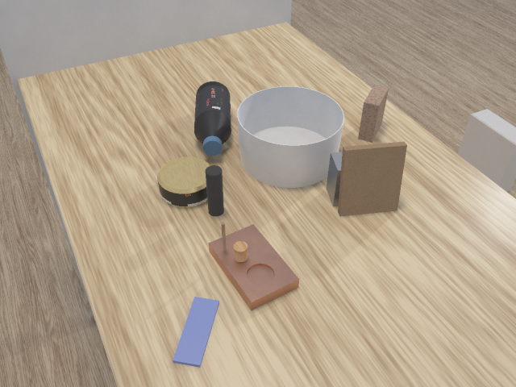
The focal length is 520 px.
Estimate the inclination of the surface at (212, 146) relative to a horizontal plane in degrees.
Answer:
around 90°
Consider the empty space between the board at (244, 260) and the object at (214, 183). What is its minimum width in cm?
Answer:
around 5 cm
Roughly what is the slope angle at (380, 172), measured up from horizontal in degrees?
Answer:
around 80°
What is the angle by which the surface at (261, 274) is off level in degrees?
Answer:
around 0°
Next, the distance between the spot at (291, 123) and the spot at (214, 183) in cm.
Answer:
around 26 cm
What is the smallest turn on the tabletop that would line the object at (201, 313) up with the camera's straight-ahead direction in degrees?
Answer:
around 10°
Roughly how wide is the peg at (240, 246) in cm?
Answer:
around 2 cm
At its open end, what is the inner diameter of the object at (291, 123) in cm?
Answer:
around 16 cm
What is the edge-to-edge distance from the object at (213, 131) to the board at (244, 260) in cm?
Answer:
around 16 cm
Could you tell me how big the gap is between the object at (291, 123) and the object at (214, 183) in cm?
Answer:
around 8 cm
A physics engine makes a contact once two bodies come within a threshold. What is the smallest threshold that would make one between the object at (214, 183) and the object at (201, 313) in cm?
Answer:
around 15 cm
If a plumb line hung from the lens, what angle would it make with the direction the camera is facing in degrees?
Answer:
around 48°
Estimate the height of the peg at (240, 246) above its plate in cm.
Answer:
around 2 cm
